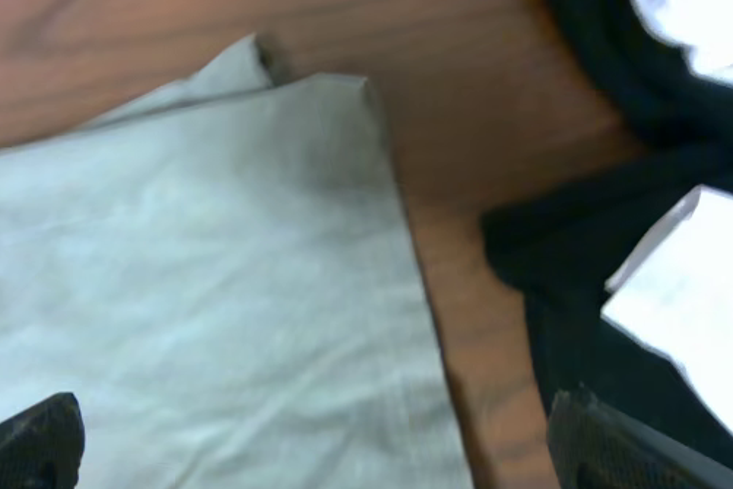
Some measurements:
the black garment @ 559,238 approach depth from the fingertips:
9.6 centimetres
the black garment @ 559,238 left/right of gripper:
right
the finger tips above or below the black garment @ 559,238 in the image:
below
